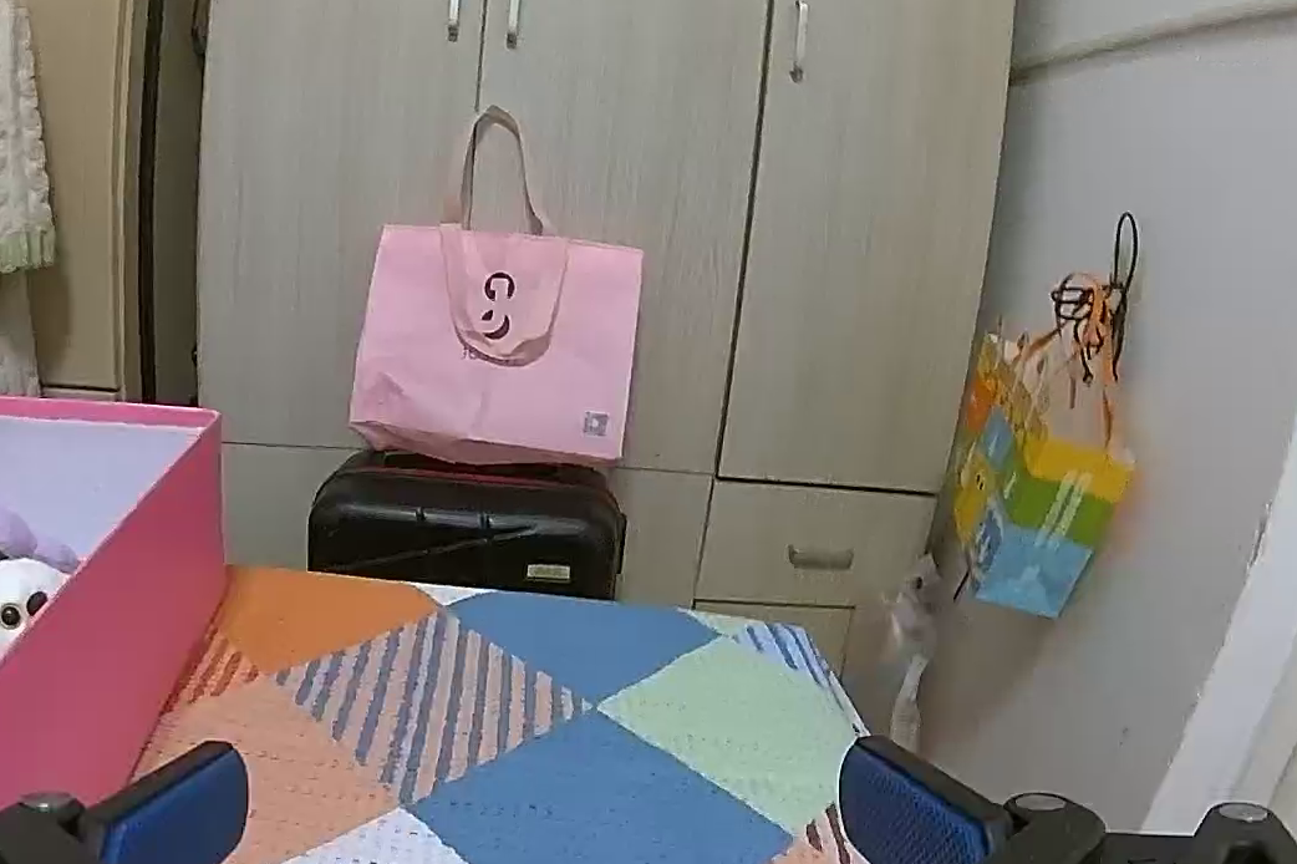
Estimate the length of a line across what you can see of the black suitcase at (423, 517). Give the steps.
Physical span ≈ 35.7 cm
Opposite edges: (310, 507), (625, 536)
Span in pixels = sqrt((625 - 310)^2 + (536 - 507)^2) = 316 px
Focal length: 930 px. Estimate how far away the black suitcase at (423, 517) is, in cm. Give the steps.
Depth = focal length * physical span / span in pixels = 930 * 35.7 / 316 = 105.1 cm
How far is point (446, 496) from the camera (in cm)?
104.3
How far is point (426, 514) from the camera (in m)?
1.020
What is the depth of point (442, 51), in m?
1.013
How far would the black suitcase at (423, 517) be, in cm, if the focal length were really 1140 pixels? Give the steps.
Depth = focal length * physical span / span in pixels = 1140 * 35.7 / 316 = 128.8 cm
